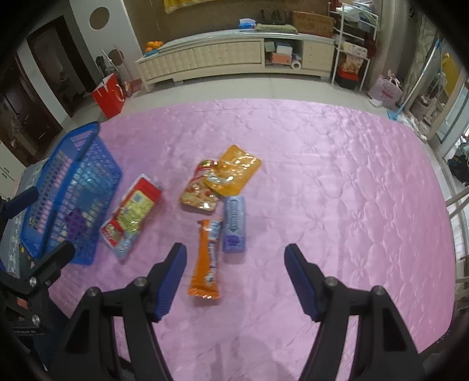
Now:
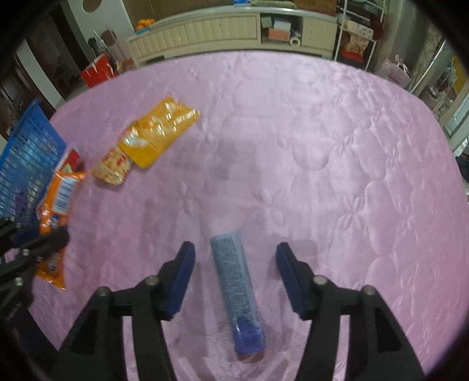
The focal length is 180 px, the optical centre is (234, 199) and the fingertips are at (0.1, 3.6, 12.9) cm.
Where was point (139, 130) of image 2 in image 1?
[218, 171]
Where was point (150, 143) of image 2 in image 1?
[231, 181]
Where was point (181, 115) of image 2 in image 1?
[247, 161]
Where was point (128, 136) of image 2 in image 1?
[208, 175]
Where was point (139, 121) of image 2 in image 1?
[217, 164]
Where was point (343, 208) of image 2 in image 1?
[352, 218]
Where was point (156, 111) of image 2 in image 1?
[226, 156]
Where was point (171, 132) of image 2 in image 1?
[242, 174]
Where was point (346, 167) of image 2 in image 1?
[353, 195]
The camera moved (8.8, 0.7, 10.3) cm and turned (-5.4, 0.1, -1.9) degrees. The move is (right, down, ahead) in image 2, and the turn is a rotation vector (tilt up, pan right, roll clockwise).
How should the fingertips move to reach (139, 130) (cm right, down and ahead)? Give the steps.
In image 1: (218, 171)
Lens distortion: too large to triangulate
Estimated depth: about 17.9 cm
Right of the camera: about -11.2 cm
Down from the camera: about -8.1 cm
Offset = (right, down, depth) - fingertips = (-11.2, -8.1, 17.9) - (0.1, 3.6, 12.9) = (-11.3, -11.7, 5.0) cm
Between the fingers? no
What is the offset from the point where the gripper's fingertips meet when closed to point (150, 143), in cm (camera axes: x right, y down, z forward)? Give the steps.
In image 1: (231, 181)
Lens distortion: too large to triangulate
Estimated depth: about 17.4 cm
Right of the camera: about -9.2 cm
Down from the camera: about -6.1 cm
Offset = (right, down, depth) - fingertips = (-9.2, -6.1, 17.4) - (0.1, 3.6, 12.9) = (-9.3, -9.7, 4.5) cm
Between the fingers? no
